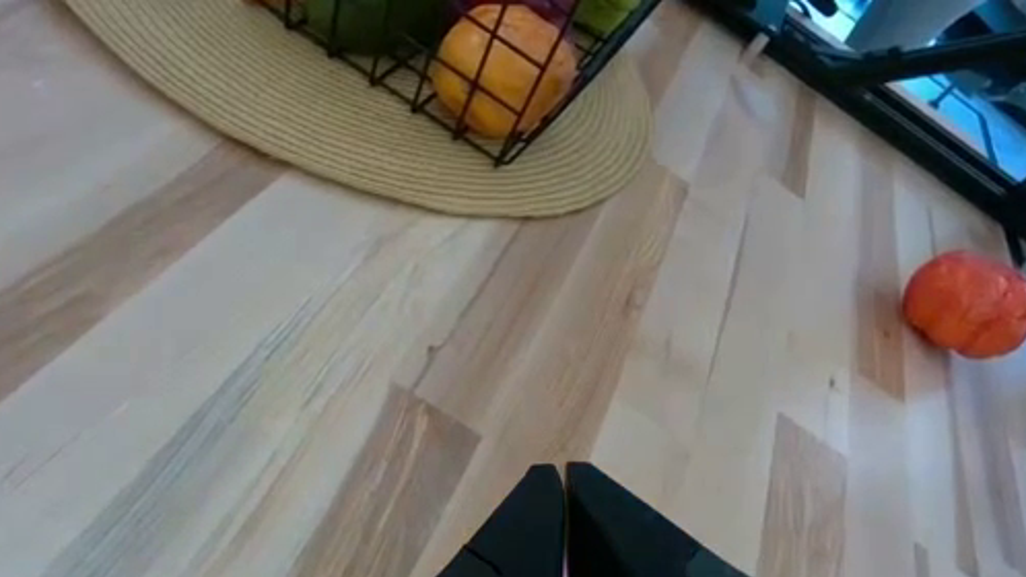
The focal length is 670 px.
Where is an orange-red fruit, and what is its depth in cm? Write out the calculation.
Position in the image: (971, 297)
Opposite edges: (956, 348), (990, 259)
Apparent size = √((990 − 956)² + (348 − 259)²) = 95 px
True size ≈ 6.1 cm
Distance from the camera = focal length × true size / apparent size = 670 × 6.1 / 95 = 43.0 cm
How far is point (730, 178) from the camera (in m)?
0.467
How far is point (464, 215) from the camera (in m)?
0.327
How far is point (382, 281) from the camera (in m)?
0.283
